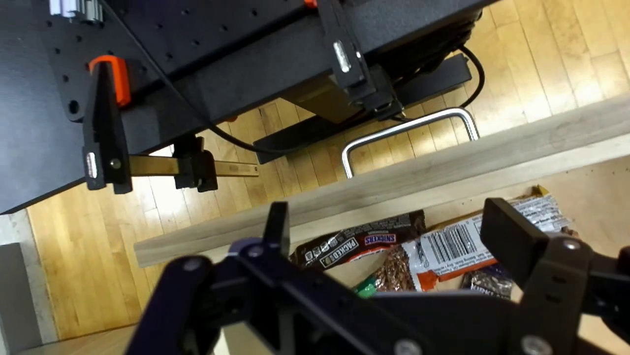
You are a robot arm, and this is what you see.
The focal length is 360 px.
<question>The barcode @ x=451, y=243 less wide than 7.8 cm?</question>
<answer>yep</answer>
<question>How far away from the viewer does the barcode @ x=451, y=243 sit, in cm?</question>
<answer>29.3 cm</answer>
